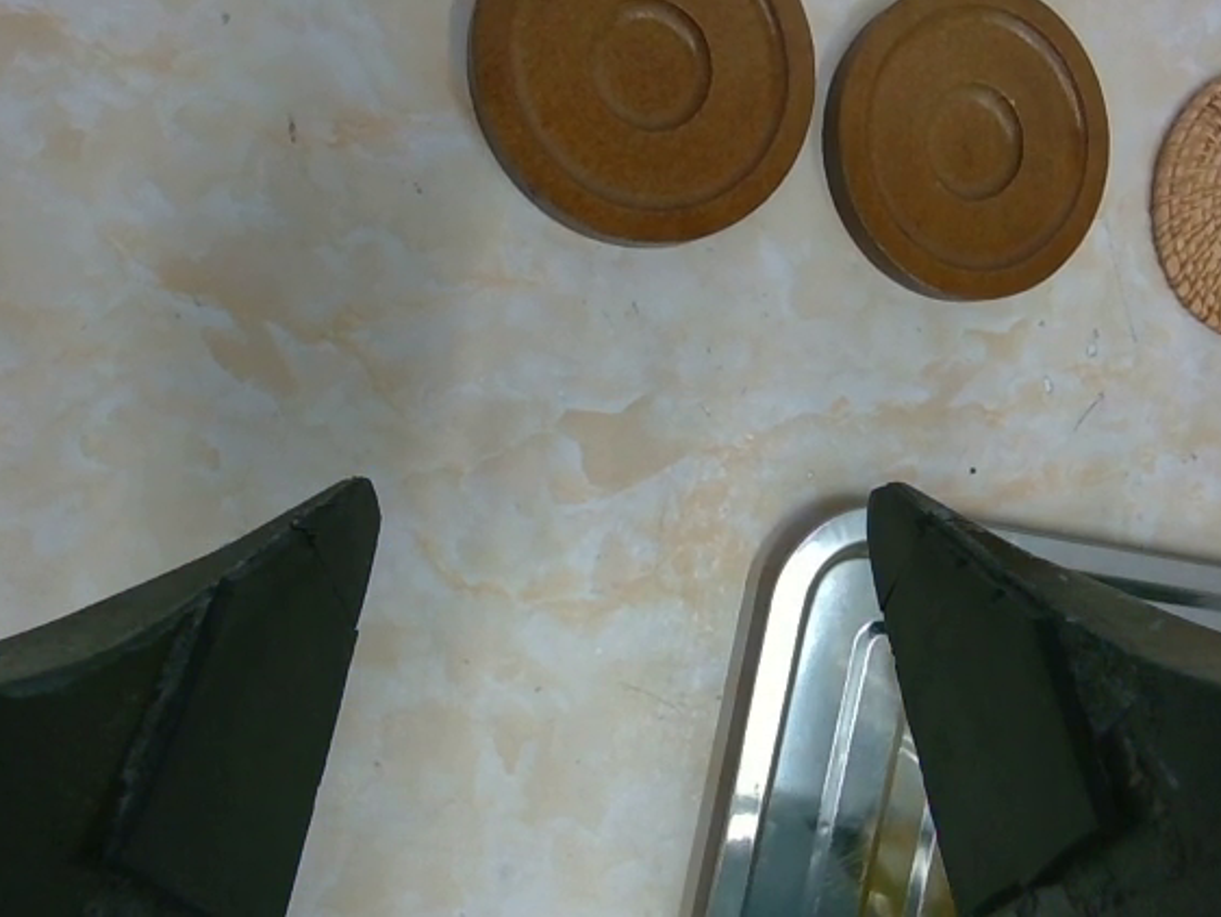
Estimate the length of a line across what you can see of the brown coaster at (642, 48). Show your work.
True size ≈ 10.8 cm
Opposite edges: (470, 60), (811, 60)
Size in pixels = 811 - 470 = 341 px
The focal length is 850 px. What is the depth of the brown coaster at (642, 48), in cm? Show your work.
Depth = focal length · true size / size in pixels = 850 · 10.8 / 341 = 26.9 cm
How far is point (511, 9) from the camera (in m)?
0.246
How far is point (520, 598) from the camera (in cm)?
26.7
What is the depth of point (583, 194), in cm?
25.5
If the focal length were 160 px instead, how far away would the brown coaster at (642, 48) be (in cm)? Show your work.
Depth = focal length · true size / size in pixels = 160 · 10.8 / 341 = 5.1 cm
